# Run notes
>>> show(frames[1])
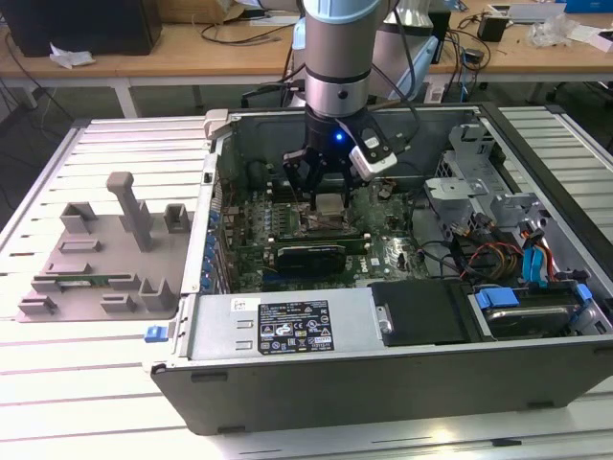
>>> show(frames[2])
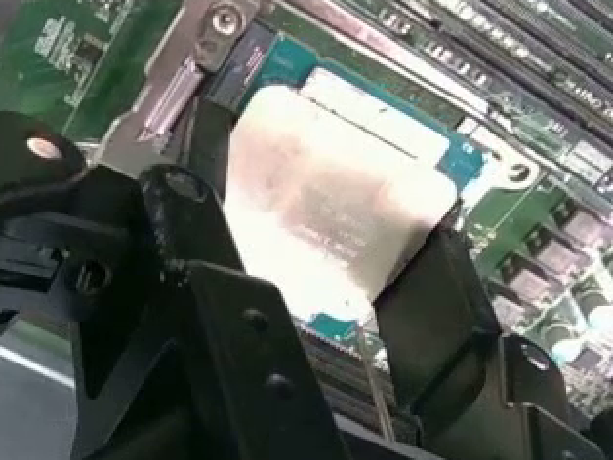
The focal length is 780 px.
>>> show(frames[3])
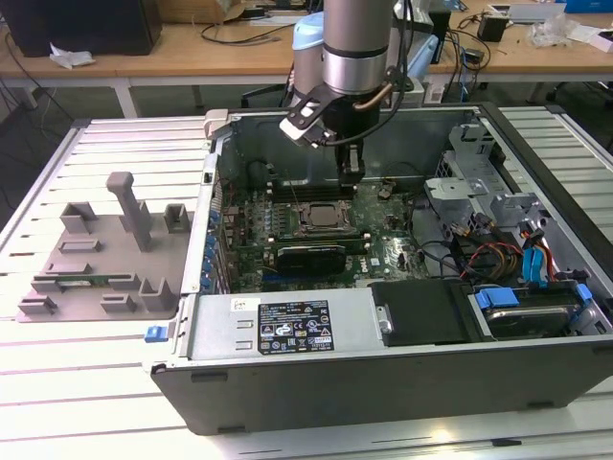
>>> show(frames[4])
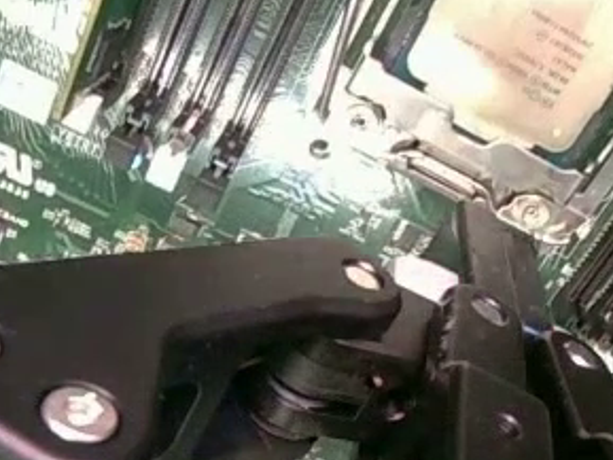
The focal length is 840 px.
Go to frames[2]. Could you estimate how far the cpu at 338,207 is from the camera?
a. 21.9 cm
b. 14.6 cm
b
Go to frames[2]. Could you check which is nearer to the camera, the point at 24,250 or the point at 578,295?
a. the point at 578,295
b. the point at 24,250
b
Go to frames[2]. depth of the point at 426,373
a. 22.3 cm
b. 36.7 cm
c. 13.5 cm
c
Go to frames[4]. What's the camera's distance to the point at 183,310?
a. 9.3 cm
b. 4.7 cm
a
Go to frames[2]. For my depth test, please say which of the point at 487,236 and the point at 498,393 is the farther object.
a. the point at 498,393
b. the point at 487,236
b
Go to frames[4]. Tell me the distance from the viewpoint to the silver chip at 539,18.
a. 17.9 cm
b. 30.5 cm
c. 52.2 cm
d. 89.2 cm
a
